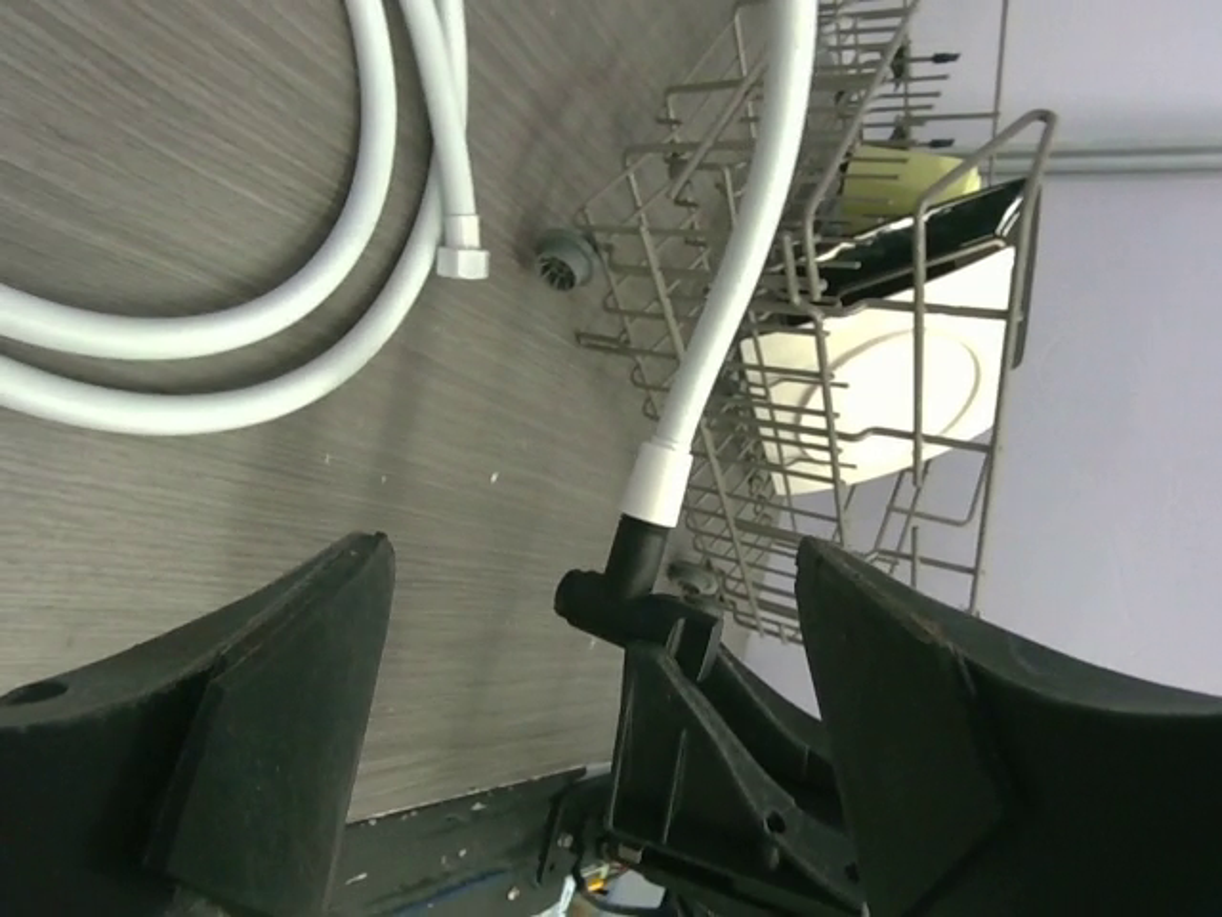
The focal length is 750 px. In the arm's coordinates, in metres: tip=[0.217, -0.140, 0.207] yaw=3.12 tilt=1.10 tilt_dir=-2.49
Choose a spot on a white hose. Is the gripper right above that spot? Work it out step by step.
White hose: pixel (73, 402)
Going straight down, the gripper lands at: (126, 430)
Gap right in the image ≈ -0.014 m
Gap up in the image ≈ 0.012 m
Image right, in the arm's axes = (cos(yaw), sin(yaw)) = (cos(3.12), sin(3.12)) = (-1.000, 0.022)
Image up, in the arm's axes = (-sin(yaw), cos(yaw)) = (-0.022, -1.000)
Move = gap right * image right + gap up * image up = -0.014 * (-1.000, 0.022) + 0.012 * (-0.022, -1.000) = (0.014, -0.012) m
Goal = tip + move = (0.217, -0.140) + (0.014, -0.012) = (0.231, -0.152) m
Distance to move = sqrt(0.014^2 + (-0.012)^2) = 0.018 m
Lined up (within 0.02 m)? 0.018 < 0.02, so yes
